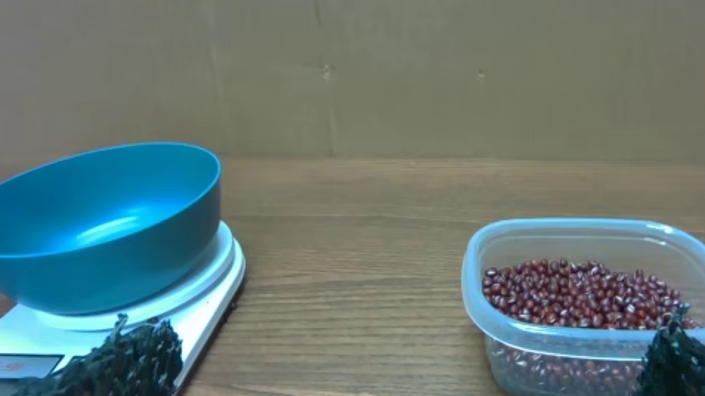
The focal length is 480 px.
sideways move needed to align with the scale at pixel (33, 342)?

left: 257 mm

Distance between end-effector fingertips and the blue bowl at pixel (86, 232)?

408 mm

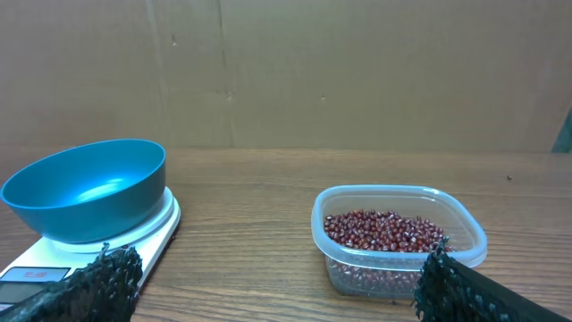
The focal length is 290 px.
sideways move needed to align with the blue bowl at pixel (64, 190)?

left: 292 mm

Distance between end-effector fingertips and the scale at pixel (50, 260)?

348 mm

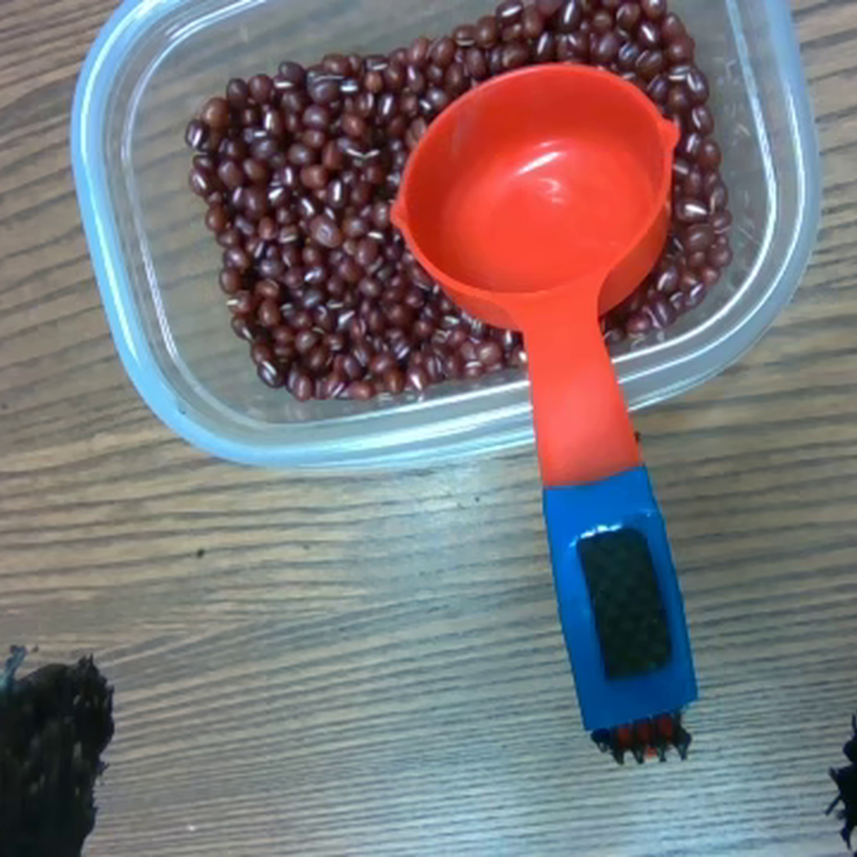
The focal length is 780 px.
sideways move needed to align with the orange-red plastic scoop at pixel (529, 213)?

right: 10 mm

Distance between end-effector fingertips and the bowl at pixel (174, 46)?

166 mm

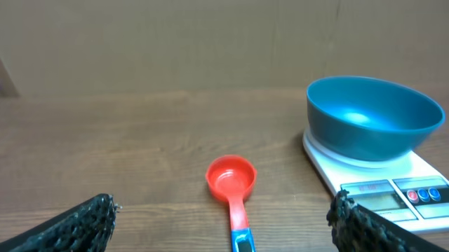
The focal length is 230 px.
sideways move needed to align with the blue bowl at pixel (374, 118)?

right: 252 mm

Distance between end-effector fingertips and the scoop at pixel (231, 173)?

233 mm

